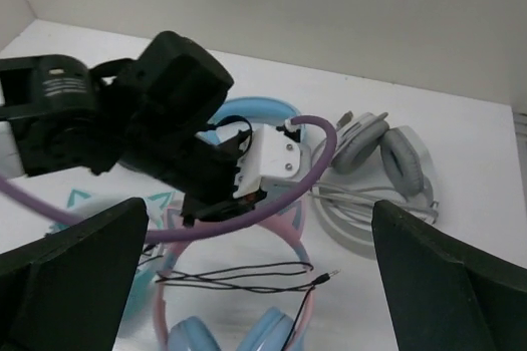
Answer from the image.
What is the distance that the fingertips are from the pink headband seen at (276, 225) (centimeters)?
31.7
